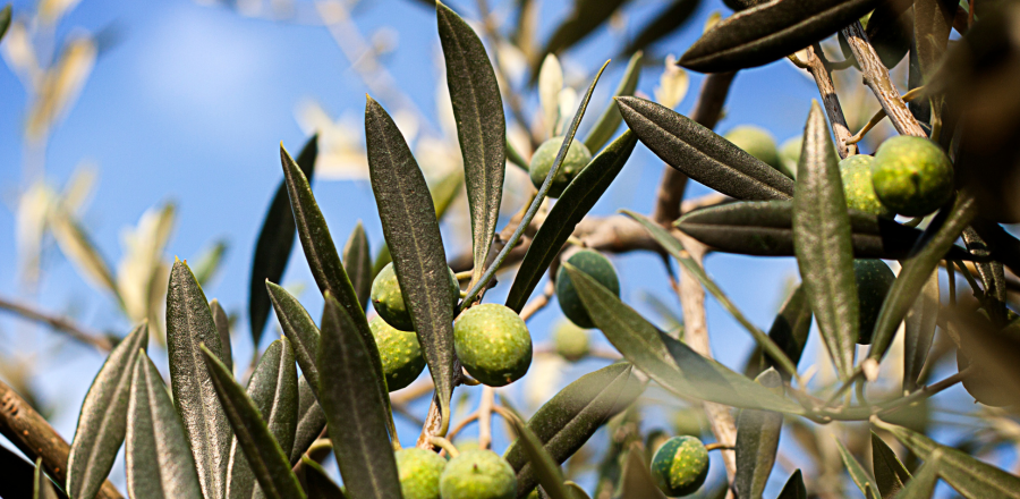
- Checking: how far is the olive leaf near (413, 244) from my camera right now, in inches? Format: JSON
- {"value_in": 5.4}
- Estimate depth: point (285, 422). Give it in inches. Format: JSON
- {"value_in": 5.8}
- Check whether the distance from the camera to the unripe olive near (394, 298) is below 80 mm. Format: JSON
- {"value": false}
